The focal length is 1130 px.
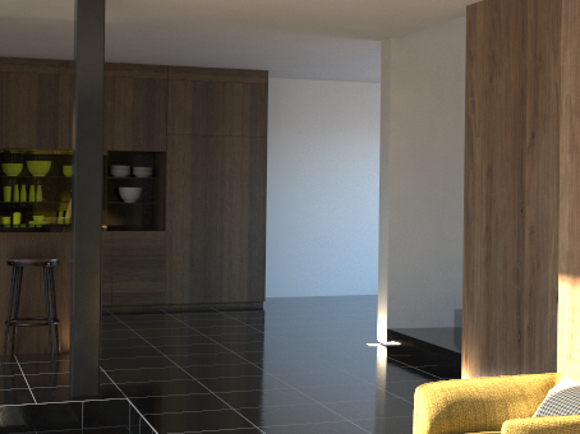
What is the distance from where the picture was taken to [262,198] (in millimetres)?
13034

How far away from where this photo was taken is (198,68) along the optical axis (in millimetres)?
12766

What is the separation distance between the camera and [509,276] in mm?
7286

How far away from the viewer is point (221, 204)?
1290 centimetres

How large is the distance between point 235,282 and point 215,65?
2450mm

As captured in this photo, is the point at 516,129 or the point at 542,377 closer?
the point at 542,377

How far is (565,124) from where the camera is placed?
5046mm

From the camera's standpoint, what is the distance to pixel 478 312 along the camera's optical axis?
25.3 feet

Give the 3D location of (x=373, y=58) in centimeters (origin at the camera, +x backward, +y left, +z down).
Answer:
(-1143, -85, -162)

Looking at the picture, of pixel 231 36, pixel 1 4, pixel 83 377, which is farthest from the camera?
pixel 231 36

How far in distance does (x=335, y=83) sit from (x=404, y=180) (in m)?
4.50

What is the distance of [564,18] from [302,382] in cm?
391

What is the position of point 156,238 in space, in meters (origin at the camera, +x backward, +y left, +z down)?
(-12.70, 1.45, 0.23)

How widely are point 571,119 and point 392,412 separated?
2724mm

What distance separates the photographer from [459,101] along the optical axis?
391 inches

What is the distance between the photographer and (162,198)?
12.9 meters

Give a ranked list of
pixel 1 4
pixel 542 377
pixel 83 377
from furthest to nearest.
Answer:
pixel 1 4 > pixel 83 377 > pixel 542 377

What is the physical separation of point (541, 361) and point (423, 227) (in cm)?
317

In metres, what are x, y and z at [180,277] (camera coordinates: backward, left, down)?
(-12.79, 1.20, 0.67)

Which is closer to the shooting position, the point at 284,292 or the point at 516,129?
the point at 516,129

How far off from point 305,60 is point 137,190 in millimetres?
2640

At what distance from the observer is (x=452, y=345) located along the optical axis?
8890 mm

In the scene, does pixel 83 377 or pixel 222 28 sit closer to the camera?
pixel 83 377
